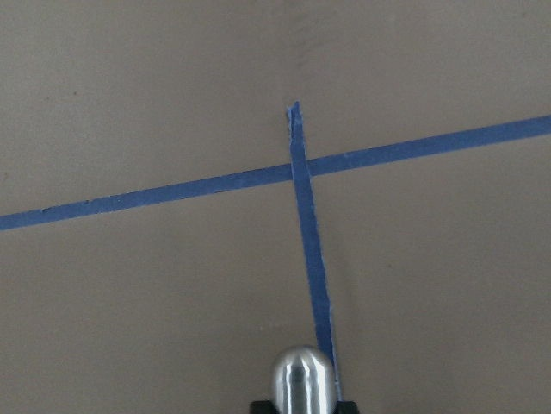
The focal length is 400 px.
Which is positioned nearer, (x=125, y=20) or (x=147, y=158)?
(x=147, y=158)

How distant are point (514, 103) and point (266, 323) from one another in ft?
0.57

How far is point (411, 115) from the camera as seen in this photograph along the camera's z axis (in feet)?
0.72

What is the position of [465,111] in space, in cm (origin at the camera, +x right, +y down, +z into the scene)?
(10.1, -5.2, 21.3)

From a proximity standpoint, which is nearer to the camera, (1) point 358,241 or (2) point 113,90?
(1) point 358,241

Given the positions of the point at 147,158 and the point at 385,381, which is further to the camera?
the point at 147,158

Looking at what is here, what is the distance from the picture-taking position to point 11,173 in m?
0.27

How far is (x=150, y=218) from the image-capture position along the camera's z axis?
0.785 ft

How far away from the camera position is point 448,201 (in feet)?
0.67

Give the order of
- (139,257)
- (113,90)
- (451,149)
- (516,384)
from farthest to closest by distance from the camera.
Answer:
(113,90) → (139,257) → (451,149) → (516,384)

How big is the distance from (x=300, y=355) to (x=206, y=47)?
19.3 centimetres

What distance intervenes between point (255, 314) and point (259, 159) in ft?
0.28

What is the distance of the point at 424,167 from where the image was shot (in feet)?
0.69

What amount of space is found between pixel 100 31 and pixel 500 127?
261 millimetres

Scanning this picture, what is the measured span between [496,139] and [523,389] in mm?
121

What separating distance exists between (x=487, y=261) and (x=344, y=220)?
0.237 ft

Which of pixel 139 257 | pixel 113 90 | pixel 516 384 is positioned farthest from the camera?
pixel 113 90

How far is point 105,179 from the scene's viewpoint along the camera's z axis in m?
0.25

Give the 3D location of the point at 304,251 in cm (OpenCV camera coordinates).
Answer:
(1.5, 2.3, 21.6)

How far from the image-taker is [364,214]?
21.3 cm

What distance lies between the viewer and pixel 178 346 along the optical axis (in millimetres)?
220

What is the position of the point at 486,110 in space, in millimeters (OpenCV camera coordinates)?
(111, -52, 211)

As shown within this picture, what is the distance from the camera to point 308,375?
0.17 metres
